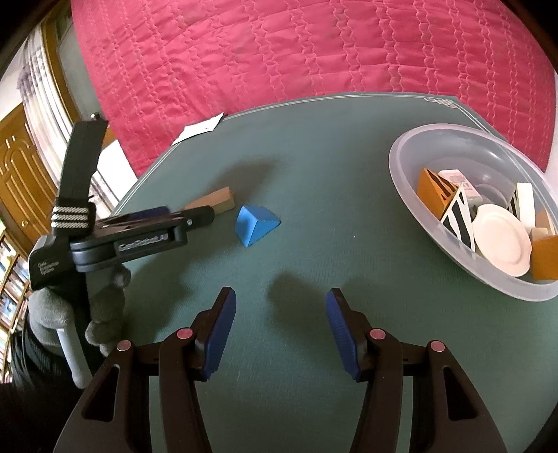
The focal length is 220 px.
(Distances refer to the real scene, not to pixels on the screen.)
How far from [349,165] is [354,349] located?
0.678ft

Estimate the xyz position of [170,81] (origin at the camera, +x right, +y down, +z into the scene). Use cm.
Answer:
(-33.3, -47.5, 46.9)

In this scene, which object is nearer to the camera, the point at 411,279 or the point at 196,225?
the point at 411,279

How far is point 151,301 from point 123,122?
83.5cm

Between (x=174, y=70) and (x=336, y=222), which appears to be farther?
(x=174, y=70)

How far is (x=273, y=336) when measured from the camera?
0.131 meters

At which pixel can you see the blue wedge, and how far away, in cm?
(256, 224), 18.3 cm

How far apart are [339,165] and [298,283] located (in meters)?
0.149

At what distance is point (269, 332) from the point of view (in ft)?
0.438

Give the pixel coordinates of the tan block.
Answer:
(214,202)

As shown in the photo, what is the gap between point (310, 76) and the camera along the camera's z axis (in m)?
0.413

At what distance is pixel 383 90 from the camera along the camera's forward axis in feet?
1.272

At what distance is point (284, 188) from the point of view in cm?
22.9

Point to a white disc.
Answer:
[502, 244]

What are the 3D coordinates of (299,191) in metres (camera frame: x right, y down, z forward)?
(0.021, -0.046, 0.219)

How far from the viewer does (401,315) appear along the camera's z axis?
11.4cm

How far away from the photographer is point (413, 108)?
0.983ft

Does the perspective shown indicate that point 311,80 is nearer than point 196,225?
No

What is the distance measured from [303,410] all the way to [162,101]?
0.795 metres

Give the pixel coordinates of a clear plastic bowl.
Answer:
(408, 190)

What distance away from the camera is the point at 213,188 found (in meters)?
0.275
